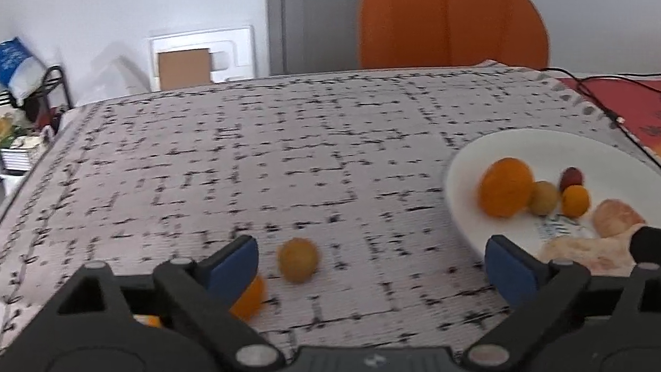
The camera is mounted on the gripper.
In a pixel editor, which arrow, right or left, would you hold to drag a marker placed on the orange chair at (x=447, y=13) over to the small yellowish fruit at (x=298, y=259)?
left
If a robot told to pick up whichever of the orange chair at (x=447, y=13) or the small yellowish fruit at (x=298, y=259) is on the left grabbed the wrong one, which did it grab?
the orange chair
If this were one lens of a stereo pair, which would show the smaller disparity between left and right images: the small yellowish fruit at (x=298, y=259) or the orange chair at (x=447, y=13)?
the orange chair
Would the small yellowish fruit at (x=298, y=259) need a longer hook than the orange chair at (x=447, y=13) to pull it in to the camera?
no
